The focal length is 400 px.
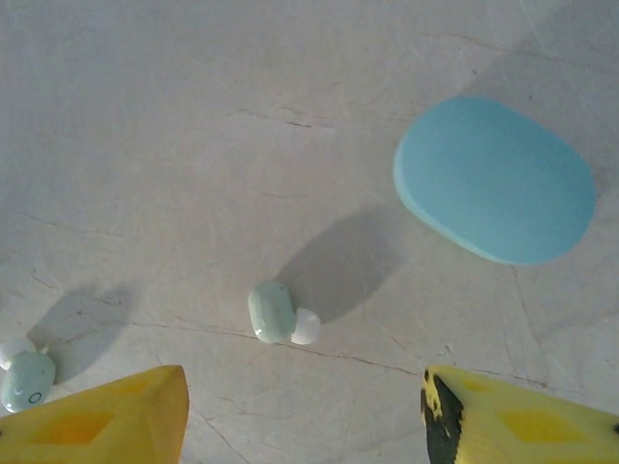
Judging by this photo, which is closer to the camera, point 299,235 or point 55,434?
point 55,434

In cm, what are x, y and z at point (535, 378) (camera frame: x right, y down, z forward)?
(7.9, 5.2, 14.2)

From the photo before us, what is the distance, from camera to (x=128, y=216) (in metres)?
0.15

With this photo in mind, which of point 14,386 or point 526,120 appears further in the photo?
point 14,386

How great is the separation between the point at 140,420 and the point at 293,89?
0.390 feet

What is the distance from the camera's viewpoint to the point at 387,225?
0.15 metres

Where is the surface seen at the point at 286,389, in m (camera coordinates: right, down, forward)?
(-0.009, 0.058, 0.147)

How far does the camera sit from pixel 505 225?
0.12 meters

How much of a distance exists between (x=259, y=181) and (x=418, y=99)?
0.06 meters

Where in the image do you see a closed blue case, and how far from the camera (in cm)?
[494, 181], 11.9 cm

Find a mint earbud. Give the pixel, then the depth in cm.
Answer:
(280, 314), 14.7 cm

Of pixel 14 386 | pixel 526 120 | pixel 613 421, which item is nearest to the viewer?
pixel 613 421

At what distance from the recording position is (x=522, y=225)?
0.12 meters

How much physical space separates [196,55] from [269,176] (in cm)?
5.4

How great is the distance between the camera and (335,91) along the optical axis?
0.482 feet

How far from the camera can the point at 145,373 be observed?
0.274ft

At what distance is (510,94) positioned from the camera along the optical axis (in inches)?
5.64

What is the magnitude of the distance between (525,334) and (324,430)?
3.13 inches

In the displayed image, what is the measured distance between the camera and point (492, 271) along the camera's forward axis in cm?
14.3
